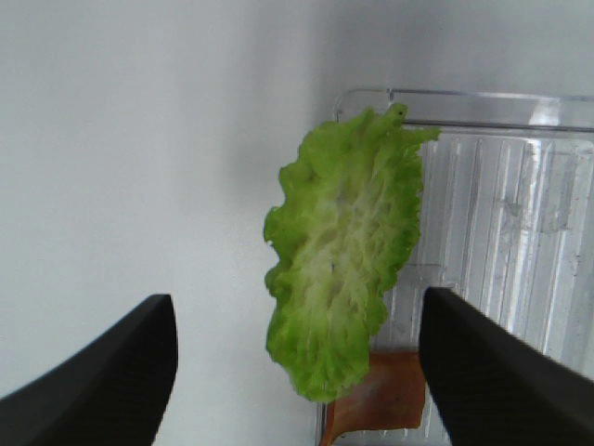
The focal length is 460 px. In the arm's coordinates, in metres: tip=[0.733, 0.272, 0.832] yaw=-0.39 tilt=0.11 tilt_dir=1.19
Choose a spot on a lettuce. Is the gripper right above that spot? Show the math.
Lettuce: at (343, 231)
Going straight down, the gripper lands at: (294, 289)
Offset right in the picture ≈ 0.019 m
Offset up in the picture ≈ 0.008 m
Picture right, in the arm's axes = (cos(yaw), sin(yaw)) = (cos(-0.39), sin(-0.39)) = (0.925, -0.380)
Picture up, in the arm's axes = (-sin(yaw), cos(yaw)) = (0.380, 0.925)
Move = offset right · picture right + offset up · picture up = 0.019 · (0.925, -0.380) + 0.008 · (0.380, 0.925) = (0.021, 0.000) m
New position = tip + move = (0.733, 0.272) + (0.021, 0.000) = (0.754, 0.272) m
Length of the move = √(0.021² + 0.000²) = 0.021 m
Lined up (within 0.02 m)? 0.021 ≥ 0.02, so no
